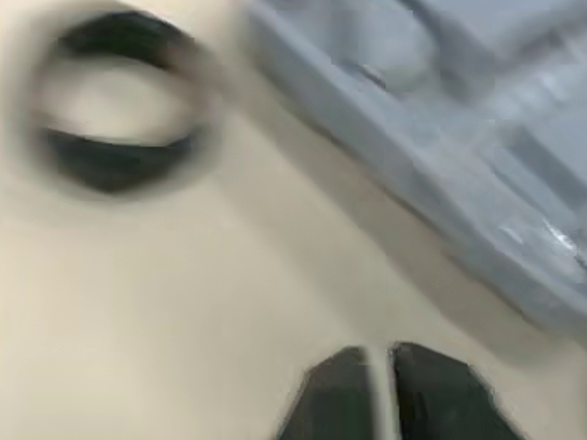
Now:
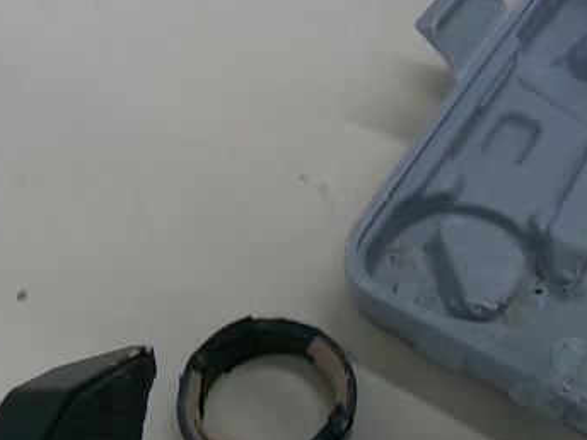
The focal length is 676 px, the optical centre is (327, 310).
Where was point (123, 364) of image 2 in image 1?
on the gripper
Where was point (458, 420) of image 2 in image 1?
[310, 178]
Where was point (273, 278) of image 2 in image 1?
out of view
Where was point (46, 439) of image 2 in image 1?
on the gripper
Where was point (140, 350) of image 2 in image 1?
on the gripper
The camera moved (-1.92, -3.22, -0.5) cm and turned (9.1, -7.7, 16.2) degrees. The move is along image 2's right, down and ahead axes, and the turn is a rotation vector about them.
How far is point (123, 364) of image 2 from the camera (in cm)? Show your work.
Match in image 1: it moves with the camera, so can't triangulate
Depth ≈ 9.2 cm
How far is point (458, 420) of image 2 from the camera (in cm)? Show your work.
Match in image 1: (310, 178)
Lens distortion: small
With the camera's turn undone = (310, 178) rotated by (-9.1, 7.7, -16.2) degrees = (379, 283)
Parallax in y = 283 - 420 = -137 px
Pixels from centre = 283 - 310 = -27 px
Depth = (focal length · move down - pixels from centre · move ahead) / parallax = (676 · (-3.22) - (-27) · (-0.5)) / (-137) = (-2176.72 - 13.5) / (-137) = -2190.22 / (-137) = 16.0 cm
